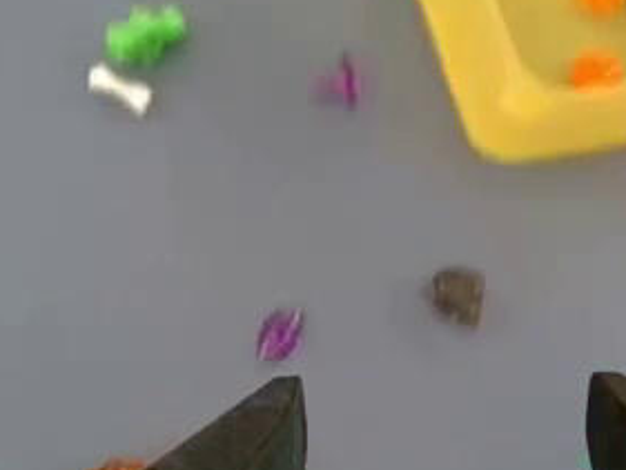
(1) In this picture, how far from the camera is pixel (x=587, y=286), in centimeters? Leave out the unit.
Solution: 30.1
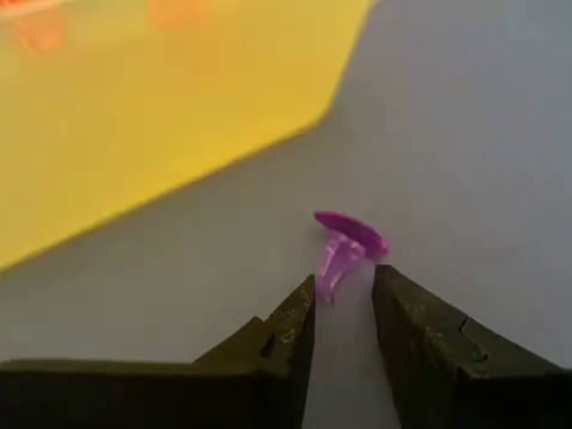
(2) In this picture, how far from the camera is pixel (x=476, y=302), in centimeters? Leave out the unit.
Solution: 10.1
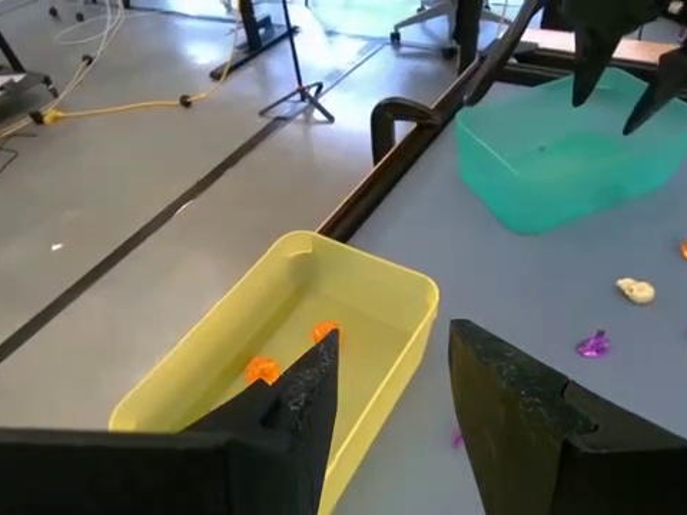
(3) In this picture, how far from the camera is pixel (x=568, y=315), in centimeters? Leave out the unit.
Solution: 35.0
